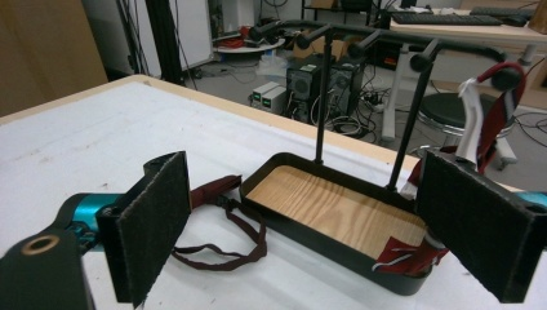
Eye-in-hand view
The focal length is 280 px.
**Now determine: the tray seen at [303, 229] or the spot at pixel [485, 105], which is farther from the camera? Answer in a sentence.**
Given the tray seen at [303, 229] and the spot at pixel [485, 105], the farther one from the lens is the spot at pixel [485, 105].

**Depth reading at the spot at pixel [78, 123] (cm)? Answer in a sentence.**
The camera is separated from the spot at pixel [78, 123] by 49.6 centimetres.

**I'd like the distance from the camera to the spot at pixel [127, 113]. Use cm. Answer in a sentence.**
In this image, the depth of the spot at pixel [127, 113] is roughly 53.0 centimetres.

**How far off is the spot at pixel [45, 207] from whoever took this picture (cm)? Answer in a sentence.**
The spot at pixel [45, 207] is at a depth of 32.9 centimetres.

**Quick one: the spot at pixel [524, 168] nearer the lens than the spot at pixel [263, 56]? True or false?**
True.

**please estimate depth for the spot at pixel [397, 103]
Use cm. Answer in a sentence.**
The spot at pixel [397, 103] is at a depth of 201.0 centimetres.

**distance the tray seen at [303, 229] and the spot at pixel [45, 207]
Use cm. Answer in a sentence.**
The vector from the tray seen at [303, 229] to the spot at pixel [45, 207] has a length of 30.4 centimetres.

